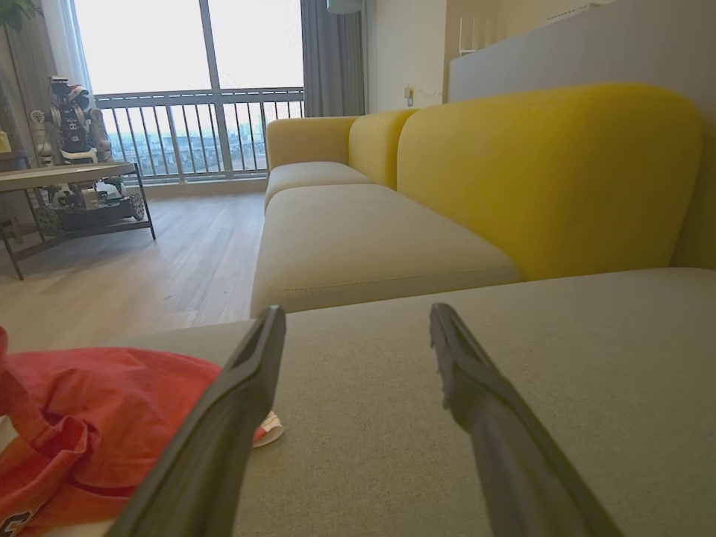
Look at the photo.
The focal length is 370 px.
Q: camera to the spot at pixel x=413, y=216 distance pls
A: 1026 mm
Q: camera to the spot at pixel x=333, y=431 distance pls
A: 304 mm
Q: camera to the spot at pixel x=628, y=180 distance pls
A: 665 mm
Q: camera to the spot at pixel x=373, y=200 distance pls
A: 1223 mm
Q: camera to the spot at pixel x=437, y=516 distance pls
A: 239 mm
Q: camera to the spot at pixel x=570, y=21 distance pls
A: 939 mm
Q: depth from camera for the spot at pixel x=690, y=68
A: 661 mm
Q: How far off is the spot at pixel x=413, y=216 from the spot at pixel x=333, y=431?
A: 794 mm
